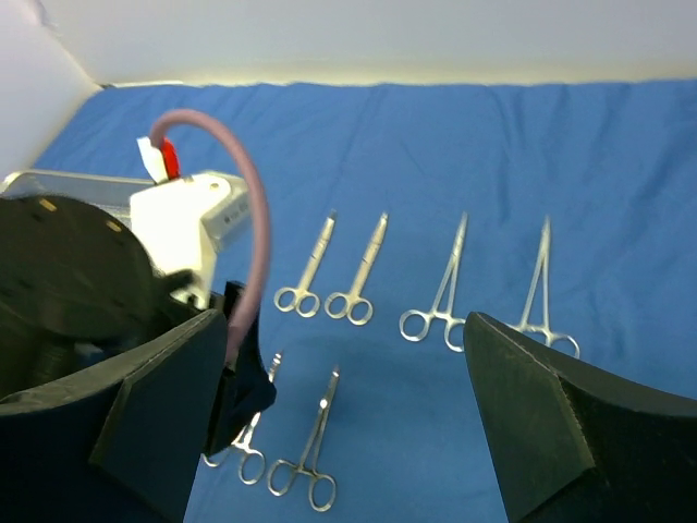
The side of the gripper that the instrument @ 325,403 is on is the left.
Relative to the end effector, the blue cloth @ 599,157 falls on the right.
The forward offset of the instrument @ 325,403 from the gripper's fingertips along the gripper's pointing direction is 77 millimetres.
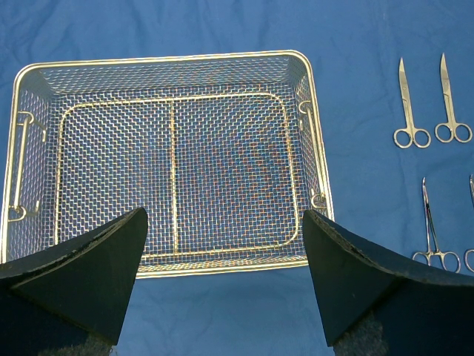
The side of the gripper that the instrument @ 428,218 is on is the right.
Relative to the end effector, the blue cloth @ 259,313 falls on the right.
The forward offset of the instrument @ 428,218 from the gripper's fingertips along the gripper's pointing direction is 123 millimetres.
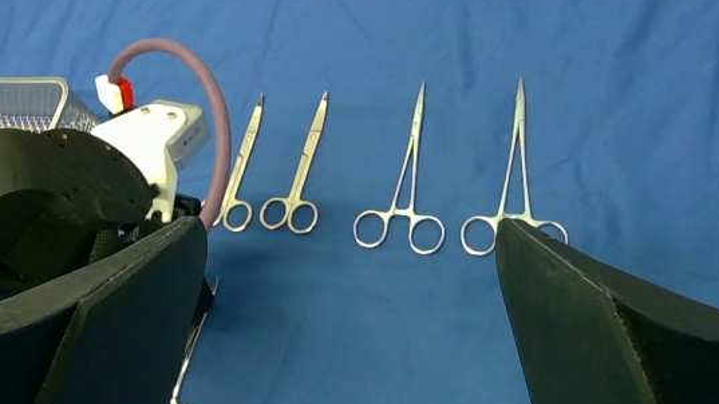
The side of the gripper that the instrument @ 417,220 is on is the right.
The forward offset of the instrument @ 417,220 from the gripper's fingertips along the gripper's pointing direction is 146 millimetres.
